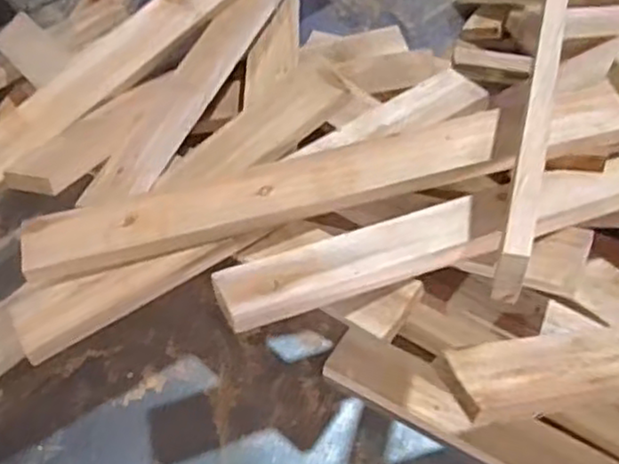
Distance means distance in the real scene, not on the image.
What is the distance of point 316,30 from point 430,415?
626mm

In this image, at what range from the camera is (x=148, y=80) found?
2.674 feet

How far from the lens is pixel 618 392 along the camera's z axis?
1.896 feet

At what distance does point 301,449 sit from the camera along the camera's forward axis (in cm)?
69.5

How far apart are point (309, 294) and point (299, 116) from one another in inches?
7.91

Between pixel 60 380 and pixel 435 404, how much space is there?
0.40m

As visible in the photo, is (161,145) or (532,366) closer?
(532,366)

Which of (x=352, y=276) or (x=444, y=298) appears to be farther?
(x=444, y=298)

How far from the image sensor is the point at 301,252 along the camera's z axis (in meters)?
0.59

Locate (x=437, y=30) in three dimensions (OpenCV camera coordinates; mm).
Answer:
(195, -307, 1095)

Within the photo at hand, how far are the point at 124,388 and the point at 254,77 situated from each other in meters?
0.39

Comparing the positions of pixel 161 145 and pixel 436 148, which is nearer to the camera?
pixel 436 148

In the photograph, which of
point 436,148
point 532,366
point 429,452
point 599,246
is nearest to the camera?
point 532,366

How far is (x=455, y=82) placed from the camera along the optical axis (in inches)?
28.53

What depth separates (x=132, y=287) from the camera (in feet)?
1.99

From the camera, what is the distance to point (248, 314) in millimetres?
532

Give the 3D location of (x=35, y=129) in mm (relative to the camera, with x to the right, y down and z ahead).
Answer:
(-306, -114, 778)

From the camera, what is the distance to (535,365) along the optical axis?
556 millimetres

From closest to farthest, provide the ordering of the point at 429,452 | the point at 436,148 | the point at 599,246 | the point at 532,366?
the point at 532,366, the point at 436,148, the point at 429,452, the point at 599,246

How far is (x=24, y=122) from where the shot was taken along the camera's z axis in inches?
30.61

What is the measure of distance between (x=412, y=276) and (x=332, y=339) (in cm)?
22.1

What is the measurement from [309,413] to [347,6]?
685 mm

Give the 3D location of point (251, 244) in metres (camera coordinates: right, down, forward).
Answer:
(-0.054, 0.012, 0.641)
